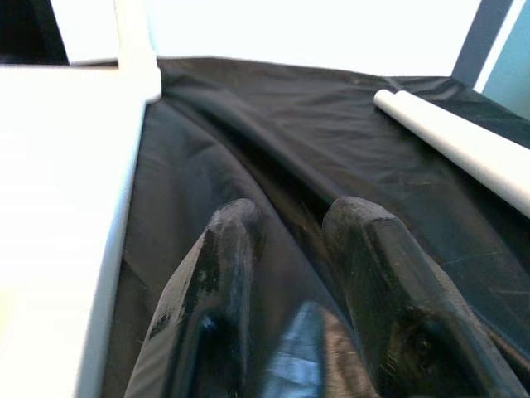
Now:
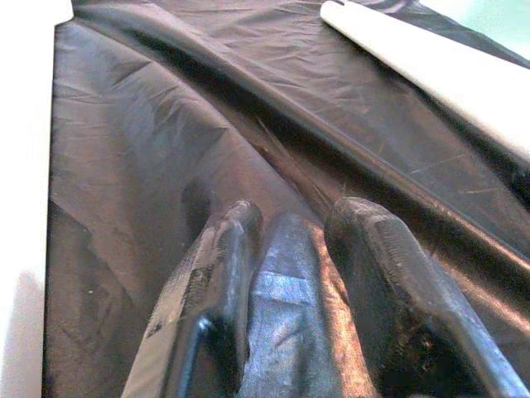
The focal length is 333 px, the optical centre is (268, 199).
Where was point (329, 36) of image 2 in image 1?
[379, 120]
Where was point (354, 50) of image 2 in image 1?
[402, 135]
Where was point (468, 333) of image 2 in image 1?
on the gripper
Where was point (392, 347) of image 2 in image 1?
on the gripper
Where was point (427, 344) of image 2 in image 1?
on the gripper
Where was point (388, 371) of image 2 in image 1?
on the gripper
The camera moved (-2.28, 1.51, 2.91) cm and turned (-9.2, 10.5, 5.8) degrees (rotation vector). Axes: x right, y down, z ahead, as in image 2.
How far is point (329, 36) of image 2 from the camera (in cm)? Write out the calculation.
Same point in image 1: (379, 120)
Lens distortion: small
Corrected for the turn = (379, 120) rotated by (9.2, -10.5, -5.8) degrees = (307, 57)
Parallax in x = 307 − 329 = -22 px
Pixels from centre = 307 − 268 = 39 px
Depth = (focal length × move right − pixels from centre × move ahead) / parallax = (333 × (-2.28) − 39 × 2.91) / (-22) = (-759.24 − 113.49) / (-22) = -872.73 / (-22) = 39.7 cm
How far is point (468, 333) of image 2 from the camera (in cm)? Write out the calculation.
Same point in image 1: it moves with the camera, so can't triangulate
Estimated depth ≈ 5.2 cm
